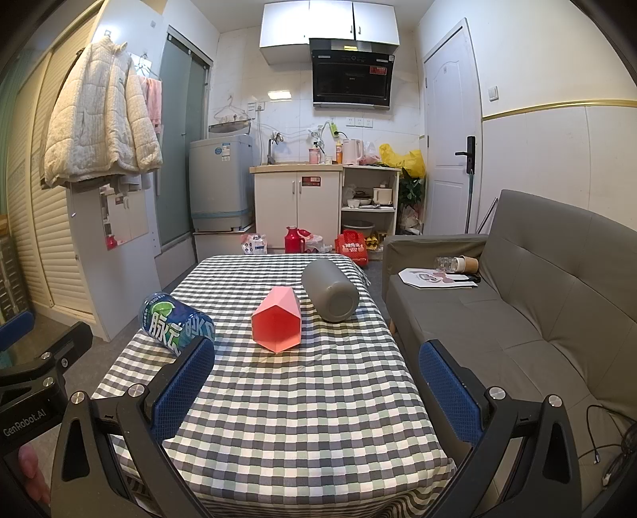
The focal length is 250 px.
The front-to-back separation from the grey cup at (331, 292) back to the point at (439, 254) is 0.72 m.
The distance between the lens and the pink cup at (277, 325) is 0.30 m.
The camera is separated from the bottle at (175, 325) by 0.25 m.
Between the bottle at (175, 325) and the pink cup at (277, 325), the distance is 0.13 m.
